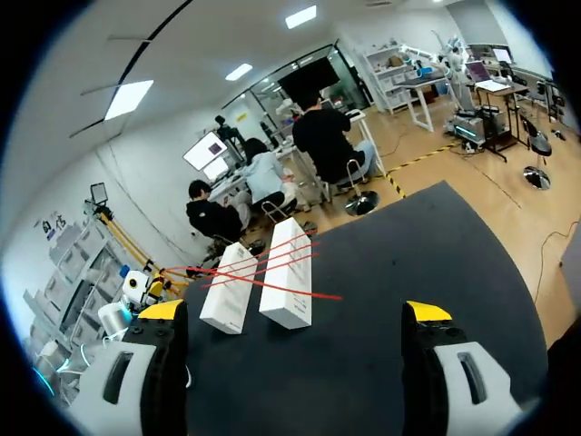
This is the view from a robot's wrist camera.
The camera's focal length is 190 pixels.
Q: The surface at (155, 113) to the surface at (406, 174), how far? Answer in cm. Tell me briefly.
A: Around 418 cm, point to point.
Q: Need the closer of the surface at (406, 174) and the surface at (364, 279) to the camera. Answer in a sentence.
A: That's the surface at (364, 279).
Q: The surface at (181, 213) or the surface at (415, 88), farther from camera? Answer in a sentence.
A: The more distant is the surface at (181, 213).
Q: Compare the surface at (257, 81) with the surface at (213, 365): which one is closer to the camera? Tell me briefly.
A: the surface at (213, 365)
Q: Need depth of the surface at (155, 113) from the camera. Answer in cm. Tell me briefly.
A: Maybe 244 cm.
